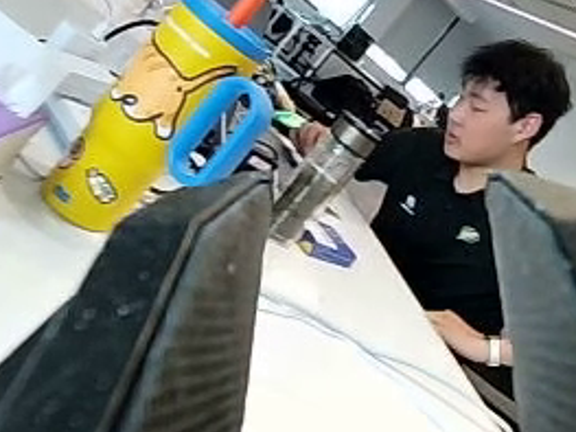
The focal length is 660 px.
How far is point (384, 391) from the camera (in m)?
0.619
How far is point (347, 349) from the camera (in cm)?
63.3
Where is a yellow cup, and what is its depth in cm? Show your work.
Location: (154, 115)
Endpoints: (94, 228), (249, 29)
Apparent size = sqrt((249 - 94)**2 + (228 - 29)**2) = 252 px
True size ~ 18.2 cm
Distance from the camera = focal length * true size / apparent size = 660 * 18.2 / 252 = 47.7 cm
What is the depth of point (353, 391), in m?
0.573
